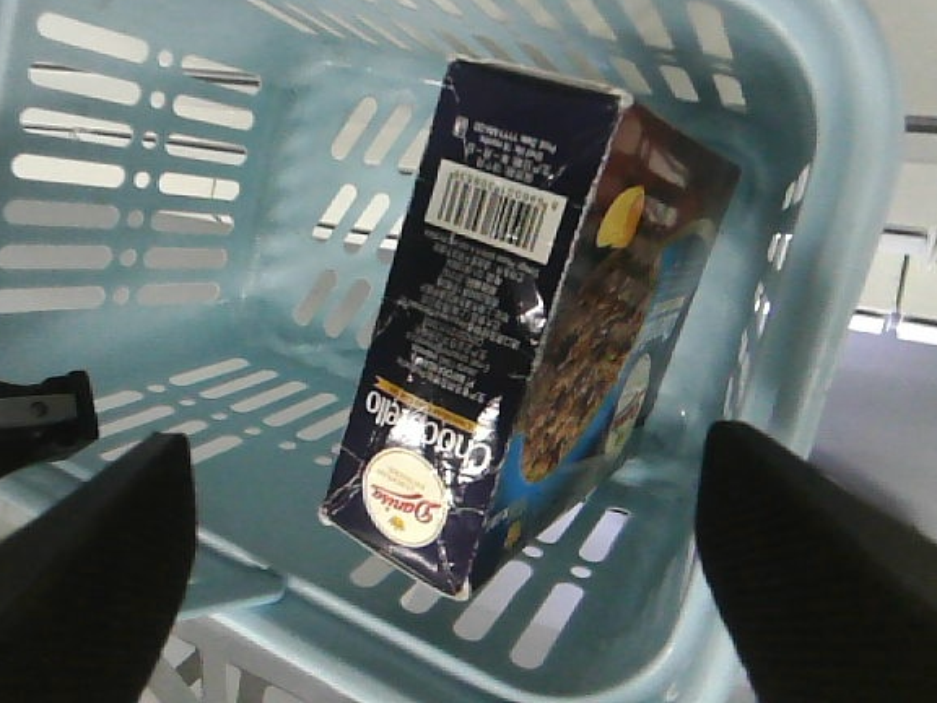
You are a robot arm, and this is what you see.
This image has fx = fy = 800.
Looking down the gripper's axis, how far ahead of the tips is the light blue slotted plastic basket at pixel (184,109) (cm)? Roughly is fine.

24 centimeters.

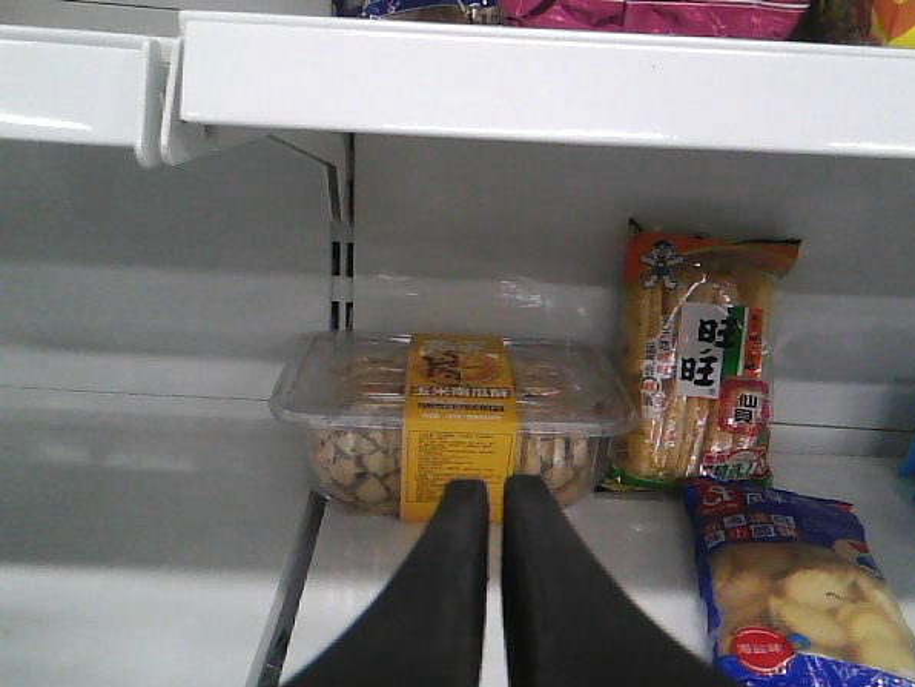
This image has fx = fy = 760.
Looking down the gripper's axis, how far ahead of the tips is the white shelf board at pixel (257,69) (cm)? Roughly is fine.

12 centimeters.

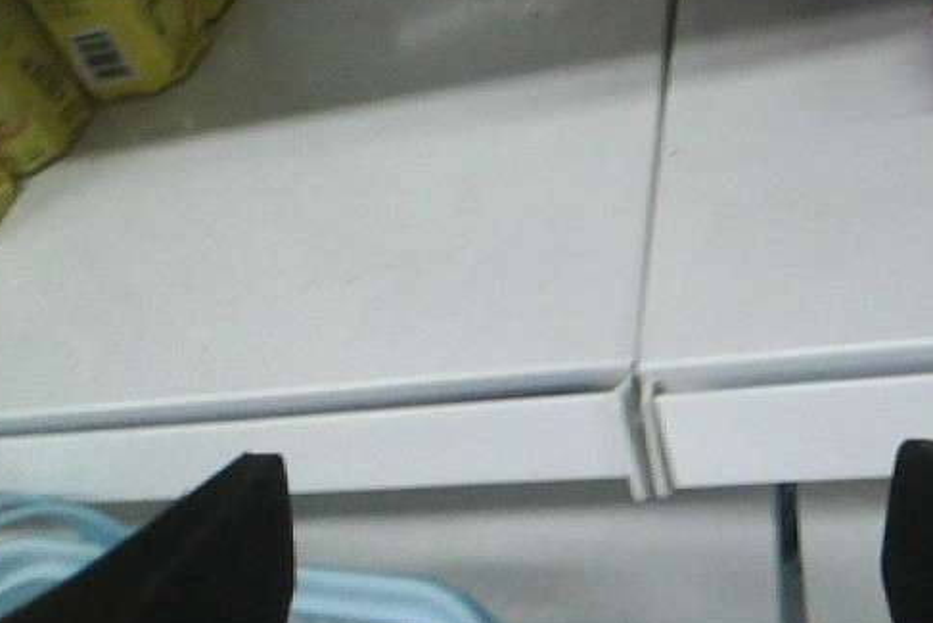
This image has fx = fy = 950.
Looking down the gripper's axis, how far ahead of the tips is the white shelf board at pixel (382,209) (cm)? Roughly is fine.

24 centimeters.

